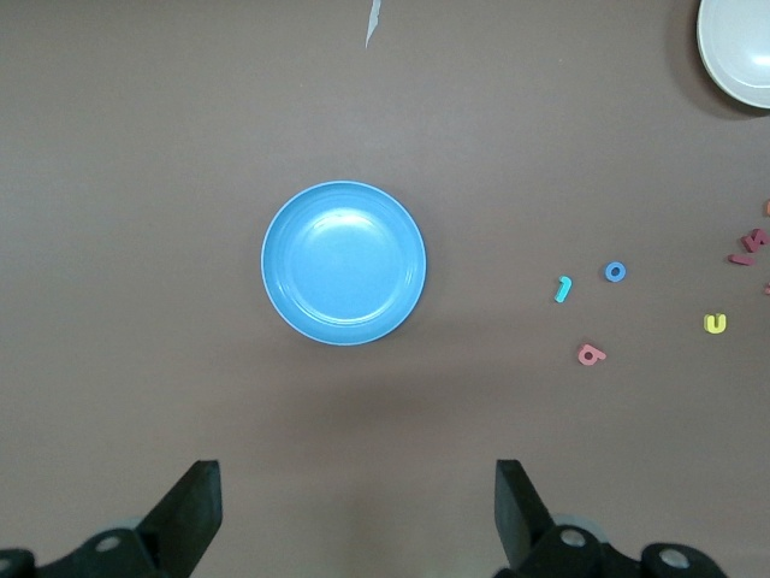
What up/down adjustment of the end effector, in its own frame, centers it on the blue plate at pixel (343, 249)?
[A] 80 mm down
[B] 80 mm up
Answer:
[B] 80 mm up
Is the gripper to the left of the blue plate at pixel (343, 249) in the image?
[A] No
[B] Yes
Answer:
[A] No
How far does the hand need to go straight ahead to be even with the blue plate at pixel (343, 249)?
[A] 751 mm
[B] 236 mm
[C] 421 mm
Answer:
[C] 421 mm
